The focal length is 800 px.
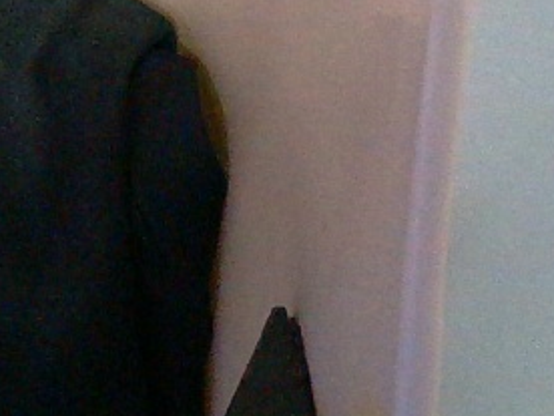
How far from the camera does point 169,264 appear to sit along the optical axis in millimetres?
184

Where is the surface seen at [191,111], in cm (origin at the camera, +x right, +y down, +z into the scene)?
(-2.0, -2.3, 18.7)

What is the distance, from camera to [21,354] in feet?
0.590

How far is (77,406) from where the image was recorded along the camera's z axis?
0.582ft

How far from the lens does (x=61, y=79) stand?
0.189 m

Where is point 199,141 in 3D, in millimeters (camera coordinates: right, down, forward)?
(-18, -16, 187)

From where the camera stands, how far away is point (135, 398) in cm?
18.0

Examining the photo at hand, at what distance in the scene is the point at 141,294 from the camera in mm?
184

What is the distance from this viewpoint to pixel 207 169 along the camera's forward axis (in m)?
0.186

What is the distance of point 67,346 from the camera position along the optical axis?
0.179 meters

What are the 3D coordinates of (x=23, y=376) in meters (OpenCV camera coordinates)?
(-0.057, 0.038, 0.179)

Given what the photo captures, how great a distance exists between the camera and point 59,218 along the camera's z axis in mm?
184
